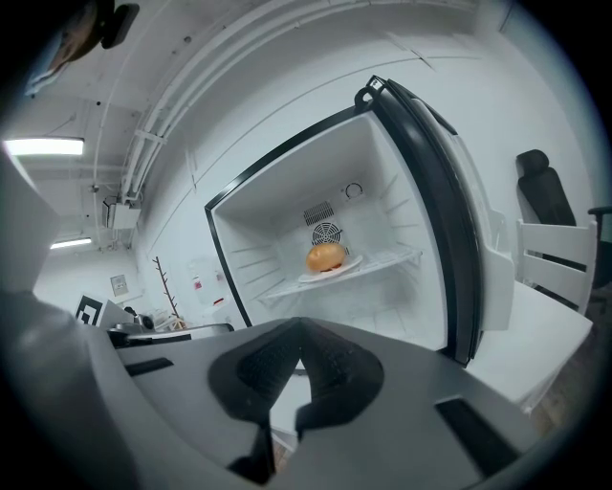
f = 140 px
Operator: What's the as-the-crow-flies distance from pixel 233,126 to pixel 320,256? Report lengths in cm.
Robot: 145.3 centimetres
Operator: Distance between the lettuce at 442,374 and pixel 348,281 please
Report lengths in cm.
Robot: Not in this picture
